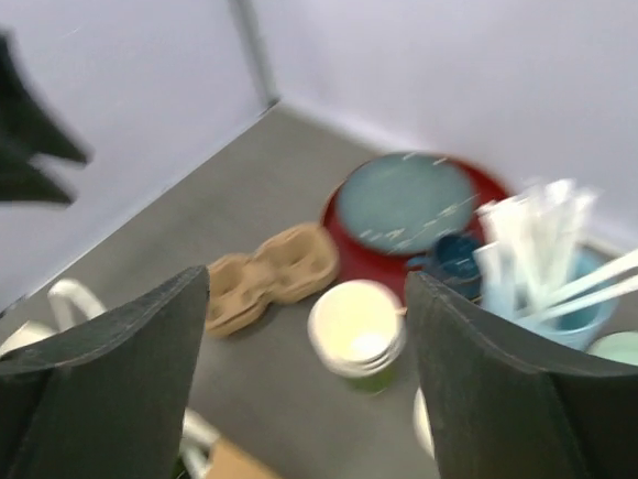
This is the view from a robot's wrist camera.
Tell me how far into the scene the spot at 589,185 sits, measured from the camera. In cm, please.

~58.8 centimeters.

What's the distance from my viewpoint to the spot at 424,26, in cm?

~59.9 centimeters.

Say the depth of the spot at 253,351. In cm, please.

~59.0 centimeters.

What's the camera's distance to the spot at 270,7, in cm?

~79.4 centimeters.

